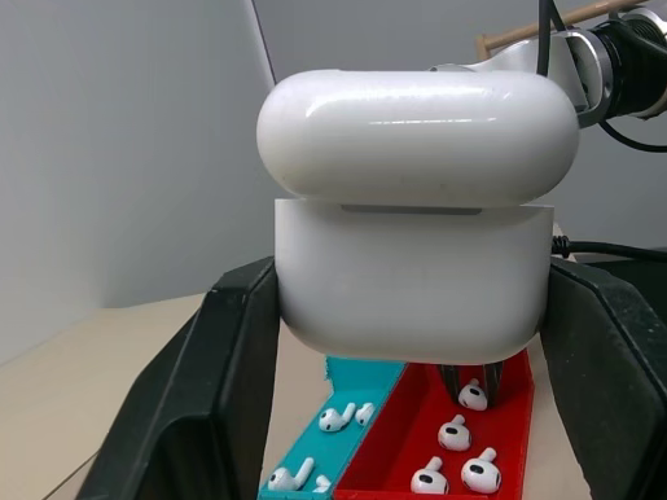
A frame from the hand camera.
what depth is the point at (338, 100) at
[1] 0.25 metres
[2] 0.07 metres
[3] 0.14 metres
2
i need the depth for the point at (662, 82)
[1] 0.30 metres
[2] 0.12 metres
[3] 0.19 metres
1
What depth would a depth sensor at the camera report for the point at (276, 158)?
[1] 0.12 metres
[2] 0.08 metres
2
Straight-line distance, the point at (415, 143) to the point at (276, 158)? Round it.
0.02 metres
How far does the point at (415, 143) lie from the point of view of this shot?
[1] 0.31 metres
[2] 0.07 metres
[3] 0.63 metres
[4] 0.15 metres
2
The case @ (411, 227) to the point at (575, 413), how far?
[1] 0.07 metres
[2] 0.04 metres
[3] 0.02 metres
2
